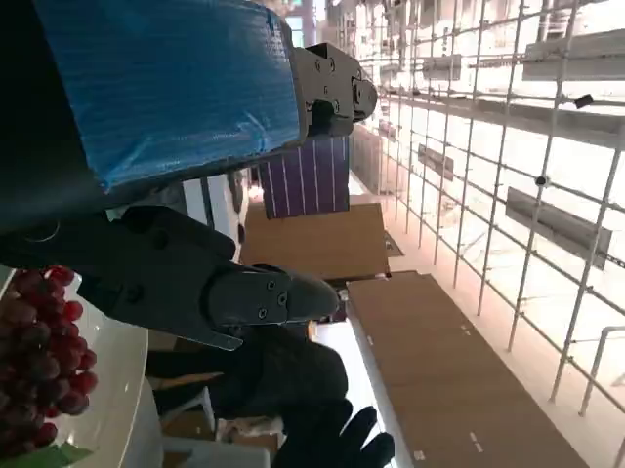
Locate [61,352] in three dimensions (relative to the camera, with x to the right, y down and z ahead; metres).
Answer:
(-0.190, 0.088, 0.289)

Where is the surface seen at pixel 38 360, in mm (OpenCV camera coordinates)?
(-198, 90, 275)

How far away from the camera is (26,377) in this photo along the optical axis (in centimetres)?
27.3

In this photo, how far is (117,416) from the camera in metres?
0.387

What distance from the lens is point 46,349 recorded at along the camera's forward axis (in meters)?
0.285

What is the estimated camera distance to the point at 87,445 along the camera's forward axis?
14.06 inches

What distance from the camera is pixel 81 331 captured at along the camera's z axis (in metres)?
0.390

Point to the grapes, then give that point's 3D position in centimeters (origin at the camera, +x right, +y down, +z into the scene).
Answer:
(39, 362), at (-19.7, 9.1, 27.5)

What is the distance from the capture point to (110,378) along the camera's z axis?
0.406 metres

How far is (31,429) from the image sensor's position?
276 millimetres

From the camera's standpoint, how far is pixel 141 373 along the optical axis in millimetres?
424

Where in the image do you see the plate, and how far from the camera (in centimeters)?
(118, 371), 41.3 centimeters
